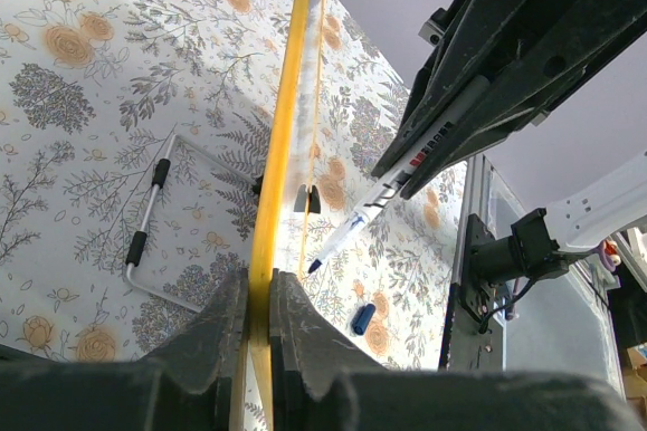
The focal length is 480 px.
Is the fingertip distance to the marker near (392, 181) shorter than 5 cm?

no

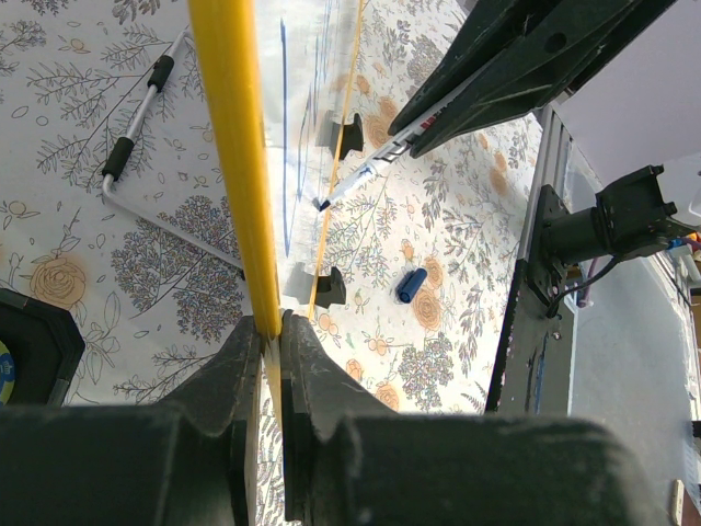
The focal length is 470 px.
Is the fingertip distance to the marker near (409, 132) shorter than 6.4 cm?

no

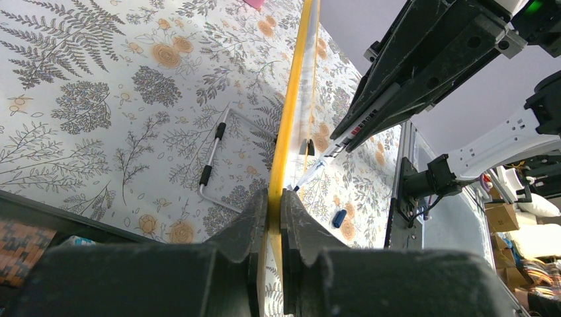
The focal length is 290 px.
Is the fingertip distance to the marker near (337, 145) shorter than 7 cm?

no

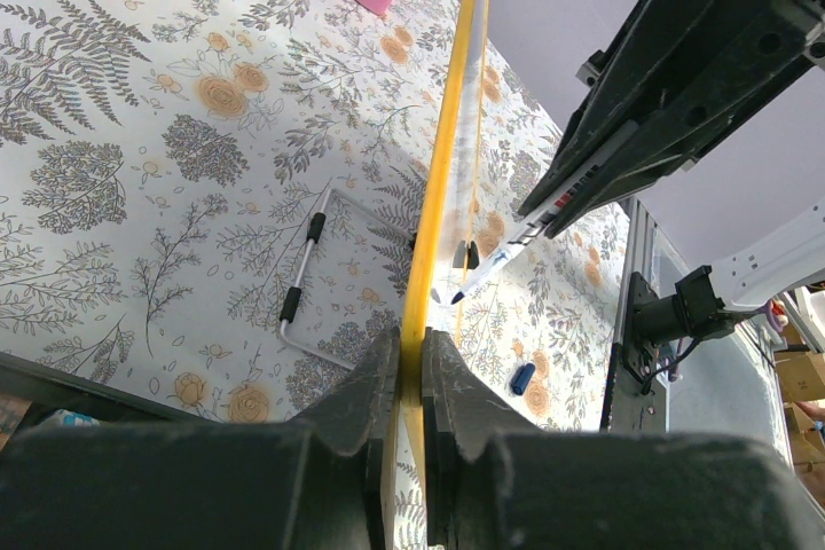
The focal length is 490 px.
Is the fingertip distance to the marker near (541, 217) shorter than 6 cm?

no

